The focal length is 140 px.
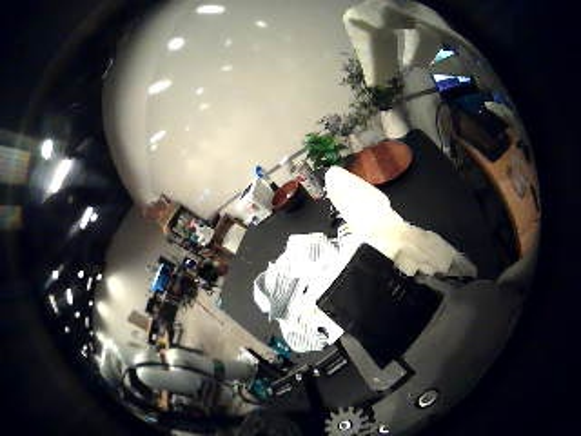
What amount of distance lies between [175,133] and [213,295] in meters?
3.032

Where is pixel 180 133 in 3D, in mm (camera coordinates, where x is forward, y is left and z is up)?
(867, 923, 699)

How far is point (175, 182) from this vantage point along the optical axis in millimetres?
1505

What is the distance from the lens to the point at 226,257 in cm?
157.8

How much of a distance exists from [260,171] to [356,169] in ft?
1.686

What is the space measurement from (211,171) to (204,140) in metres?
0.332

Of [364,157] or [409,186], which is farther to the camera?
[364,157]

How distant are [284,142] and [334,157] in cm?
43.0

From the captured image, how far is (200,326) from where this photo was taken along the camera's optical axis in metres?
2.095

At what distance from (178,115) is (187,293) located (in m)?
5.006

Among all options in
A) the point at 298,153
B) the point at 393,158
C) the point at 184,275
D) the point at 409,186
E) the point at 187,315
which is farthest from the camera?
the point at 184,275

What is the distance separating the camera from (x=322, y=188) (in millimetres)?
610

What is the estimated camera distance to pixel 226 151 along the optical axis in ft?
3.109

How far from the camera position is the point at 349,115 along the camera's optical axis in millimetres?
489

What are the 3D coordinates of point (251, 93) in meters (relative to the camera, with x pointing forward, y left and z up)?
(0.573, 0.200, 0.657)

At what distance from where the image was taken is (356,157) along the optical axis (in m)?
0.551

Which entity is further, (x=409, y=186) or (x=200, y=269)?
(x=200, y=269)

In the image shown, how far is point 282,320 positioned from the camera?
354 millimetres

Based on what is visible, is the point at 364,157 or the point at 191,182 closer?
the point at 364,157

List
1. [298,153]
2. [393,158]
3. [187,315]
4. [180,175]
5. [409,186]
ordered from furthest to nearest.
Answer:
[187,315] → [180,175] → [298,153] → [393,158] → [409,186]

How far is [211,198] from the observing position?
156.9 centimetres

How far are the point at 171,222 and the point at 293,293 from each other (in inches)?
103.13

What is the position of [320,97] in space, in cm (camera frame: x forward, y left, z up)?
(52.2, -15.3, 56.6)
